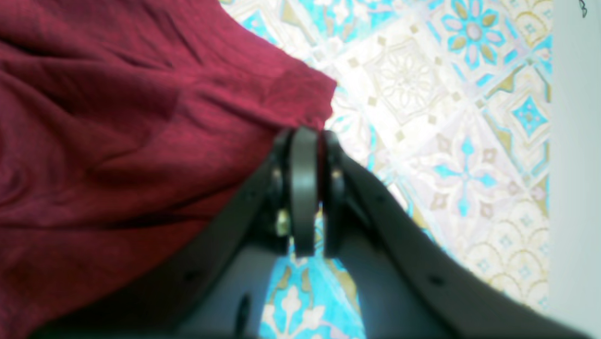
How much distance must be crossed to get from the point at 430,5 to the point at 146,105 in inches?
9.07

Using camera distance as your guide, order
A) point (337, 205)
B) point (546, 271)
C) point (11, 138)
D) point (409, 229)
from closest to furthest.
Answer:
point (409, 229), point (337, 205), point (11, 138), point (546, 271)

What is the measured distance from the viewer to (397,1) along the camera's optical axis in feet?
0.777

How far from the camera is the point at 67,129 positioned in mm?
154

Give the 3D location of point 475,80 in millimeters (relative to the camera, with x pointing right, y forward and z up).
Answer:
(146, 242, 74)

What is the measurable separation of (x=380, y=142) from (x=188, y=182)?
0.132 metres

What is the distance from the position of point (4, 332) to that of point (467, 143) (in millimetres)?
299

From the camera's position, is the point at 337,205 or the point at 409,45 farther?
the point at 409,45

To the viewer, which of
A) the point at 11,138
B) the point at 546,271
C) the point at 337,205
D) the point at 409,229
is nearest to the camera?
the point at 409,229

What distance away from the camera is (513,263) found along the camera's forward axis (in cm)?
22.3

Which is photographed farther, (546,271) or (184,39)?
(546,271)

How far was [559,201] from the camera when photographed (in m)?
0.243

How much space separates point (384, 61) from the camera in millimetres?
226

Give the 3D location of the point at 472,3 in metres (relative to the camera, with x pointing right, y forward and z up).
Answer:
(0.151, 0.254, 0.145)

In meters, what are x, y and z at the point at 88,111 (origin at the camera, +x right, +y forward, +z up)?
(-0.111, 0.160, 0.031)

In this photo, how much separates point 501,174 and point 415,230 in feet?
0.696

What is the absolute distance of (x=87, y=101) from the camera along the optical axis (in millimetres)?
159

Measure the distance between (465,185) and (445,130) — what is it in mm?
45

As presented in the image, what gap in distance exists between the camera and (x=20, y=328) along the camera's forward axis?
140 millimetres

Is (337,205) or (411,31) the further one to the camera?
(411,31)

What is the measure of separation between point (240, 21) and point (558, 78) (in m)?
0.287

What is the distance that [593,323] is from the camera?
0.762 ft

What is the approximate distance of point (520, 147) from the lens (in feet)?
0.792
